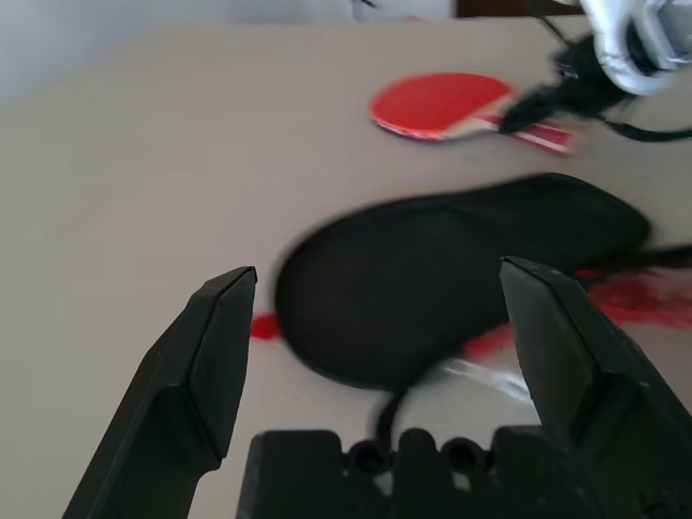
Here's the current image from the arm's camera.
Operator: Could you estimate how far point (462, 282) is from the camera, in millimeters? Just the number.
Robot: 305
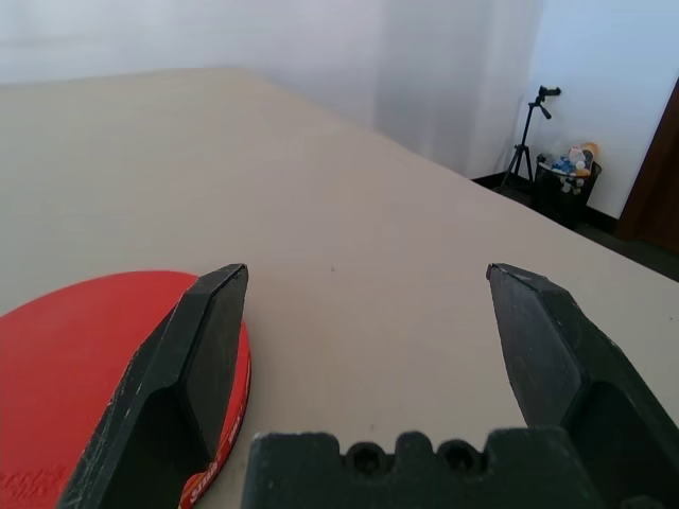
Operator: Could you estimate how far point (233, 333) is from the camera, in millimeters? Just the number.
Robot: 107
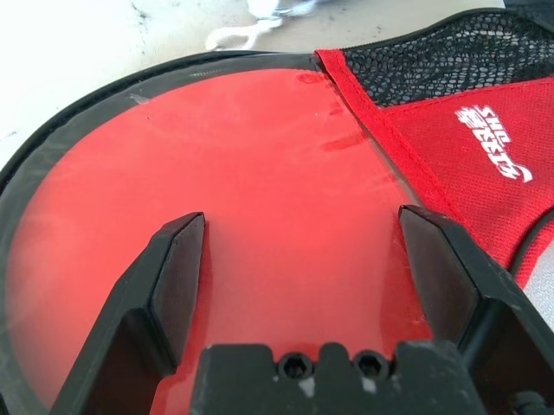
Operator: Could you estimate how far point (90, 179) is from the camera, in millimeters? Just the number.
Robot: 138
